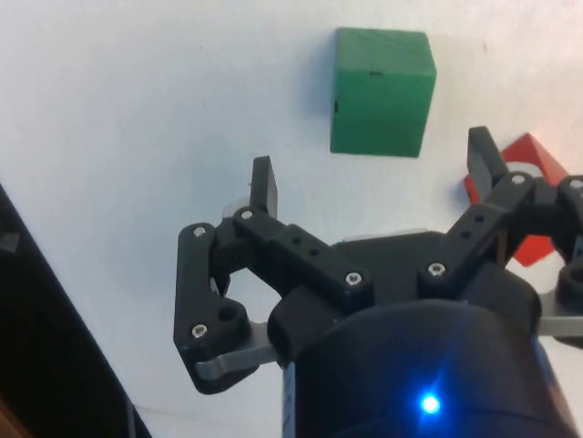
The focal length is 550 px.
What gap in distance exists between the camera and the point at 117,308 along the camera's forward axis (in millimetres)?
482

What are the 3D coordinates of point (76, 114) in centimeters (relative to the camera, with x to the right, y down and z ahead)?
(-13.8, -7.2, 35.4)

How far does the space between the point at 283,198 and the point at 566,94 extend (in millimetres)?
186

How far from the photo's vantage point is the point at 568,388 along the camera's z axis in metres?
0.521

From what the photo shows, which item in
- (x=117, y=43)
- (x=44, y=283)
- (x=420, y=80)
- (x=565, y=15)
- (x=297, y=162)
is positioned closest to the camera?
(x=420, y=80)

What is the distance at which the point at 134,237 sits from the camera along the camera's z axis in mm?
423

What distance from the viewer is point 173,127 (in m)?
0.355

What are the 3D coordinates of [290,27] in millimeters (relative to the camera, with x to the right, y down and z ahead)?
(-2, -111, 308)

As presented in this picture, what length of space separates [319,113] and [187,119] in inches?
3.29

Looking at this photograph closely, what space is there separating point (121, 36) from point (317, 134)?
5.04 inches

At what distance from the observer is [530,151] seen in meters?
0.334

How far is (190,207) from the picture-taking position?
39.9 centimetres

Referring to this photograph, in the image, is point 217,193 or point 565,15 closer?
point 565,15

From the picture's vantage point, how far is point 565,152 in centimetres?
35.1

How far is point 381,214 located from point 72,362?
0.418 meters

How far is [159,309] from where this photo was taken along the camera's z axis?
479 mm

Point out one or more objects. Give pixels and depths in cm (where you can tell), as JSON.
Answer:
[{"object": "red block", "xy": [538, 162]}, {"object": "green block", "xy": [381, 92], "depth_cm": 27.6}]

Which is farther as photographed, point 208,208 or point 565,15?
point 208,208
